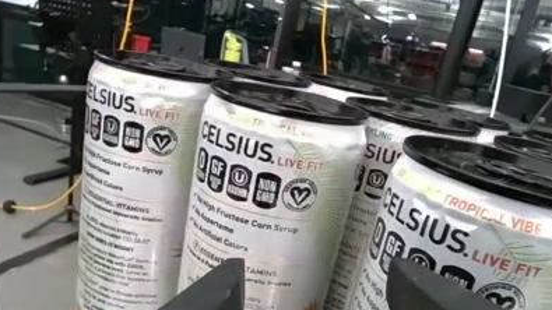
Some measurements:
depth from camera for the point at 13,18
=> 366.2 cm
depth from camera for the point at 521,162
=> 13.0 cm
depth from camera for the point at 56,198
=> 231.8 cm
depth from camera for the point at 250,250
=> 14.2 cm
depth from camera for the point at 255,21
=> 346.5 cm
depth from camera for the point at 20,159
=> 279.1 cm
